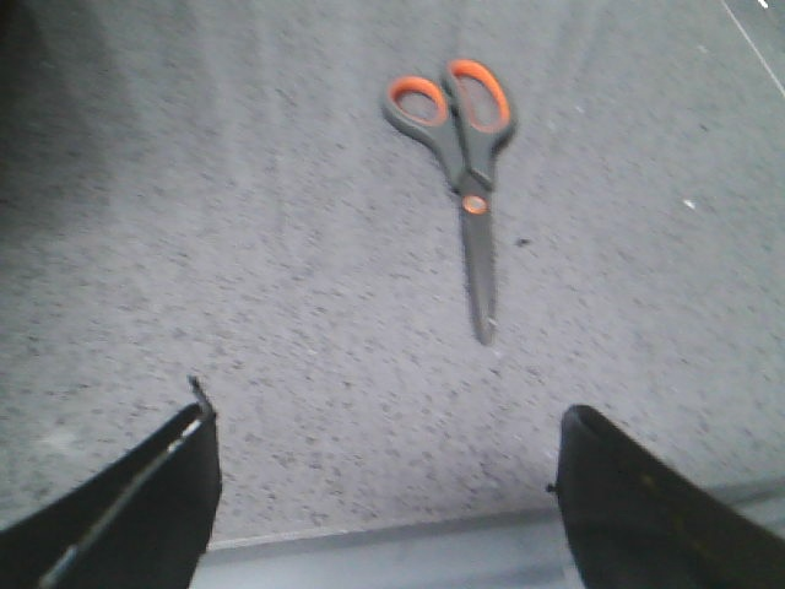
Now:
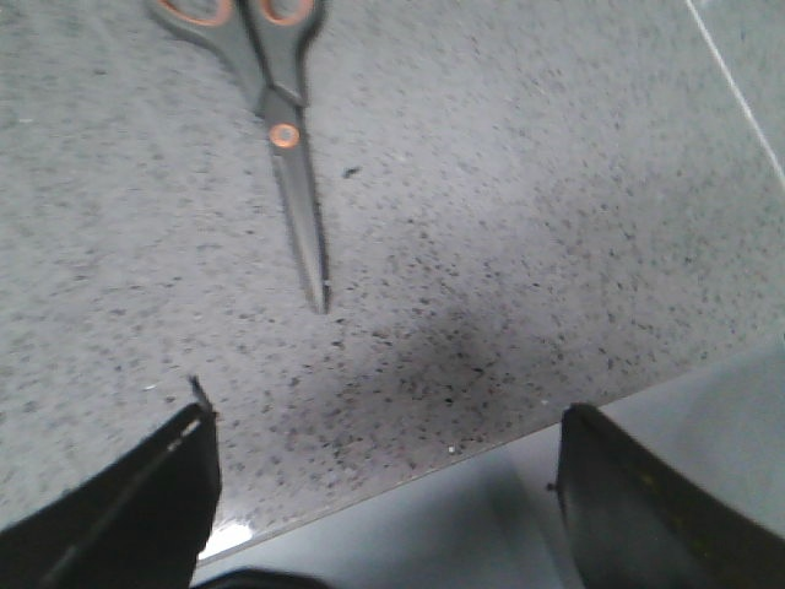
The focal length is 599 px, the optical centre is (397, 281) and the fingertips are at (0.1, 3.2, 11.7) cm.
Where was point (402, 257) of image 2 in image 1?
[560, 314]
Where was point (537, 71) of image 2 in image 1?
[692, 196]
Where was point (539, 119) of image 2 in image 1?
[693, 231]
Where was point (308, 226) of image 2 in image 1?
[483, 274]
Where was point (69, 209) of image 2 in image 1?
[300, 231]
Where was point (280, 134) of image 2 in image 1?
[472, 203]
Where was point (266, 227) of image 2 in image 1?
[448, 270]
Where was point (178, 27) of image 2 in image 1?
[403, 123]
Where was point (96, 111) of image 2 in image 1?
[333, 170]
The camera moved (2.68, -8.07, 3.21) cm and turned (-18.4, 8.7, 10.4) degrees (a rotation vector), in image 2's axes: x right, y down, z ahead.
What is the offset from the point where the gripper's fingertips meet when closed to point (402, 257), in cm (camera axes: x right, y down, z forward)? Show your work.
Match in image 1: (560, 314)
Lens distortion: small
With the camera's turn undone = (560, 314) rotated by (18.4, -8.7, -10.4) degrees = (455, 98)
Parallax in y = 98 - 257 = -159 px
Pixels from centre = 98 - 281 = -183 px
Depth = (focal length * move down - pixels from centre * move ahead) / parallax = (599 * (-8.07) - (-183) * 3.21) / (-159) = (-4833.93 - (-587.43)) / (-159) = -4246.5 / (-159) = 26.7 cm
Right of the camera = (x - centre x) * depth / focal length = (402 - 397) * 26.7 / 599 = 0.2 cm
Down from the camera = (y - centre y) * depth / focal length = (257 - 281) * 26.7 / 599 = -1.1 cm
From the fingertips = (right, down, depth) - fingertips = (0.2, -1.1, 26.7) - (0.1, 3.2, 11.7) = (0.1, -4.3, 15.0) cm
Would closing now pinch that exact spot? no
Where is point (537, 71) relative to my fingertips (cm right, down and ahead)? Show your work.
Match in image 1: (692, 196)
Lens distortion: small
With the camera's turn undone = (692, 196) rotated by (18.4, -8.7, -10.4) degrees = (574, -53)
Parallax in y = -53 - 71 = -124 px
Pixels from centre = -53 - 281 = -334 px
Depth = (focal length * move down - pixels from centre * move ahead) / parallax = (599 * (-8.07) - (-334) * 3.21) / (-124) = (-4833.93 - (-1072.14)) / (-124) = -3761.79 / (-124) = 30.3 cm
Right of the camera = (x - centre x) * depth / focal length = (537 - 397) * 30.3 / 599 = 7.1 cm
Down from the camera = (y - centre y) * depth / focal length = (71 - 281) * 30.3 / 599 = -10.6 cm
From the fingertips = (right, down, depth) - fingertips = (7.1, -10.6, 30.3) - (0.1, 3.2, 11.7) = (7.0, -13.8, 18.6) cm
Would closing now pinch that exact spot? no
